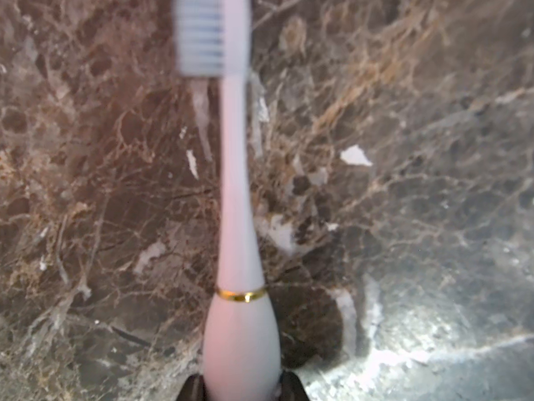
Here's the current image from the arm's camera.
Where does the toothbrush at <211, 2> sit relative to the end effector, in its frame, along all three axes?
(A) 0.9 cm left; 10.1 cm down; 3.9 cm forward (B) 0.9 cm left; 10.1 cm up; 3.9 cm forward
B
